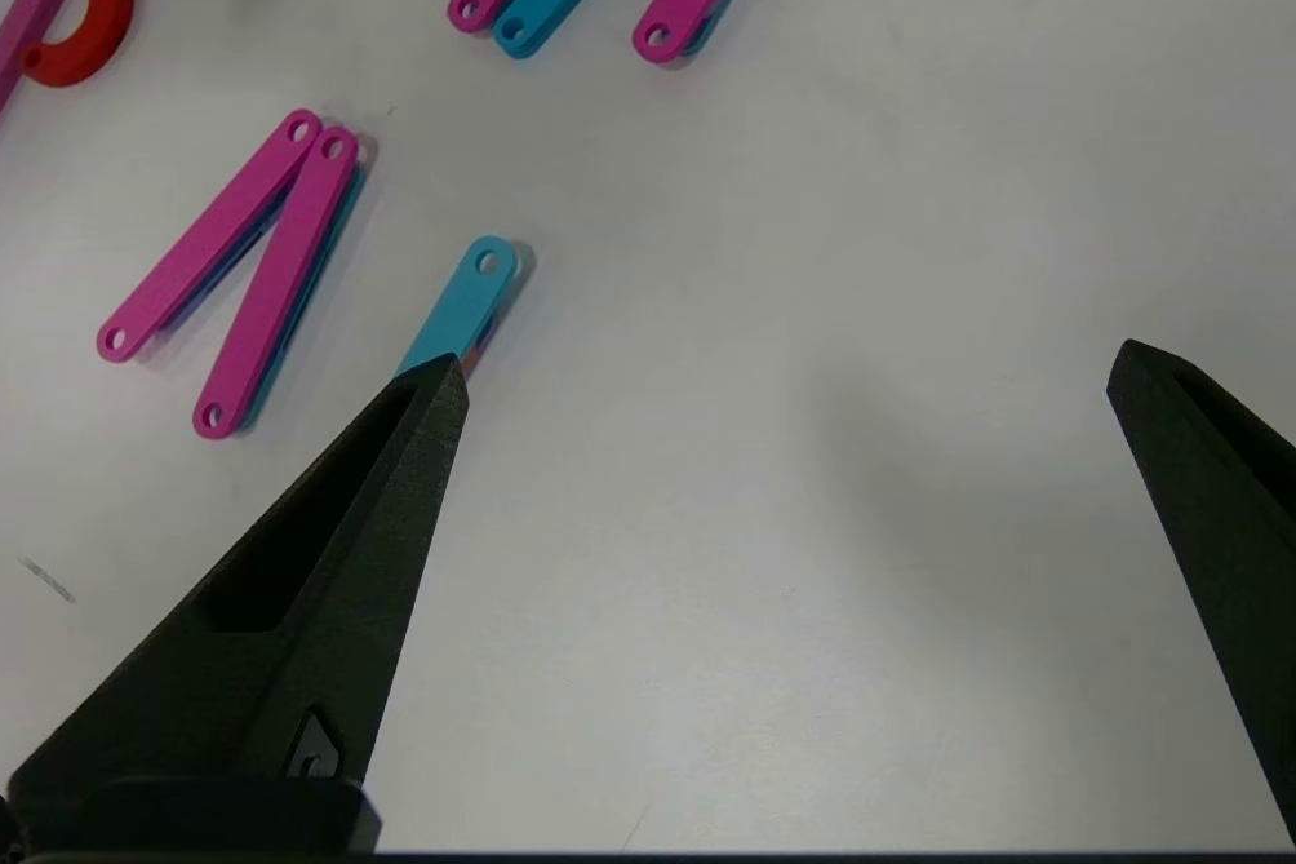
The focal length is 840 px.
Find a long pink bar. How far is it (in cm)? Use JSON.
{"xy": [186, 265], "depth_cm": 33.2}
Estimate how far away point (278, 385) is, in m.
0.322
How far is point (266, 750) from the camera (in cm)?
7.0
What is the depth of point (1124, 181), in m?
0.257
